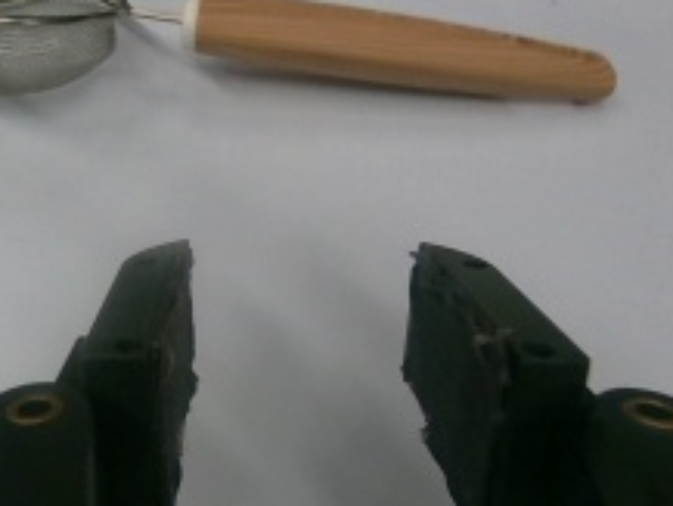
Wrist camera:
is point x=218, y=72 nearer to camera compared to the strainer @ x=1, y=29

no

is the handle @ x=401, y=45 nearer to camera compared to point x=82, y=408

no

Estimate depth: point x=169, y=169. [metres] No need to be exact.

about 0.19 m

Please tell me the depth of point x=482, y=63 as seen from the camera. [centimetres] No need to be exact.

about 20 cm

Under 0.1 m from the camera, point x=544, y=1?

no

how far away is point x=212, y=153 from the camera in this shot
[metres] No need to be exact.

about 0.19 m

